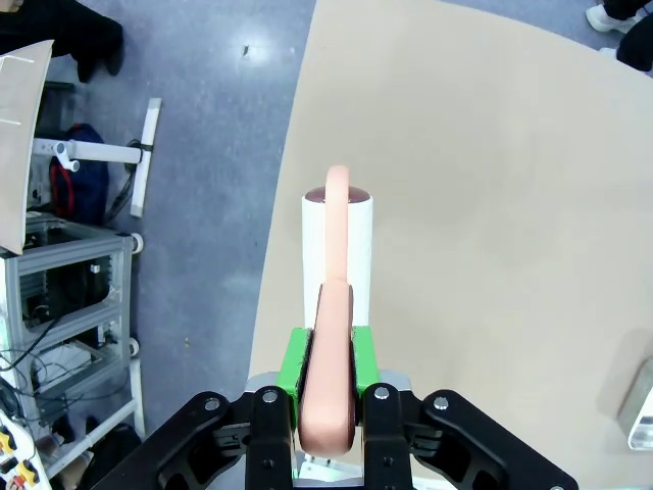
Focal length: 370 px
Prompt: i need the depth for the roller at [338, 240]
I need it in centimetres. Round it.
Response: 20 cm

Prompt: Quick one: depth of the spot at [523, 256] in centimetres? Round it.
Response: 38 cm

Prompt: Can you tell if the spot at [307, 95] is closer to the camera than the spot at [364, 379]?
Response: No

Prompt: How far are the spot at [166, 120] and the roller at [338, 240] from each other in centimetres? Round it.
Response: 136 cm

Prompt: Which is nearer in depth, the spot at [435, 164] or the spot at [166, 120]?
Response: The spot at [435, 164]

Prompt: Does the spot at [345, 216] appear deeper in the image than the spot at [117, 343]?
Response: No

